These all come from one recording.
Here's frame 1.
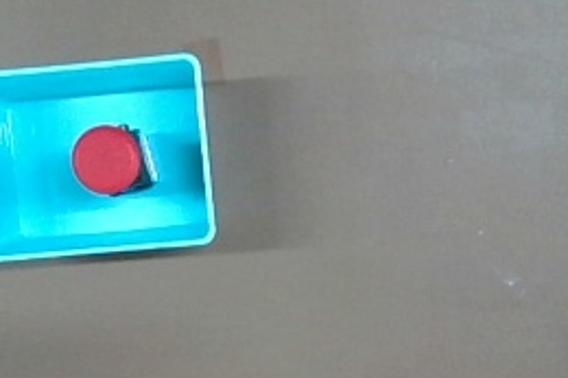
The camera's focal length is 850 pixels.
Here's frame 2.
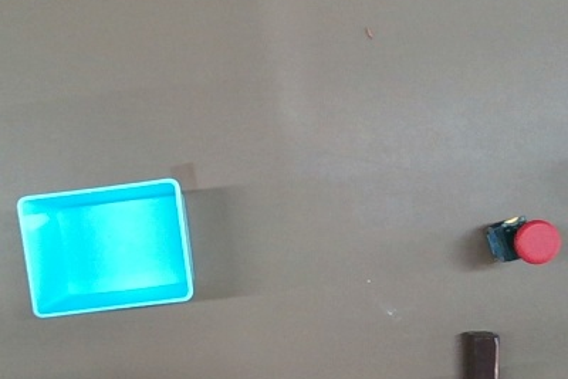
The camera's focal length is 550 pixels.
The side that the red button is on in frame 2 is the right.
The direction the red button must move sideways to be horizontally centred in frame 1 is right.
